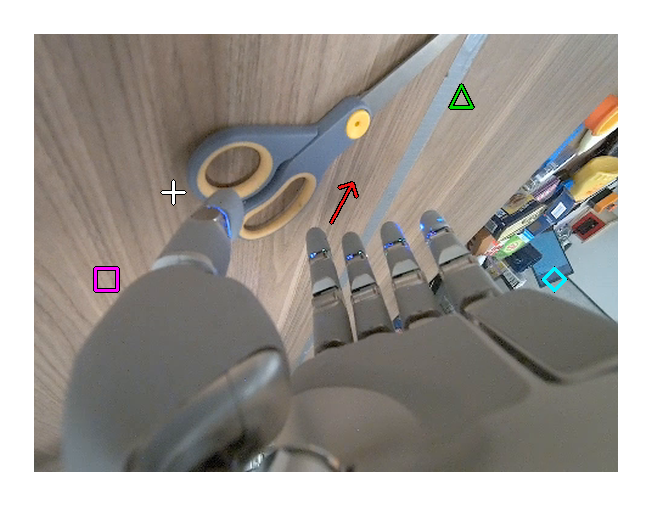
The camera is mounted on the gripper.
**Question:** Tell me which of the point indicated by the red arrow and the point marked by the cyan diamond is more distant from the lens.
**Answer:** point marked by the cyan diamond

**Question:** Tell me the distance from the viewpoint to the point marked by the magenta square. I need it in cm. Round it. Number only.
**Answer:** 18

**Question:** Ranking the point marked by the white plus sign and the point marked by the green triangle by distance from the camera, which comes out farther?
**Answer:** point marked by the green triangle

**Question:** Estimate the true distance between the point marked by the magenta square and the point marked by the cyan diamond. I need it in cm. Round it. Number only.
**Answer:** 153

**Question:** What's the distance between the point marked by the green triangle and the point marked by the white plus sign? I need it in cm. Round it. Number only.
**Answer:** 22

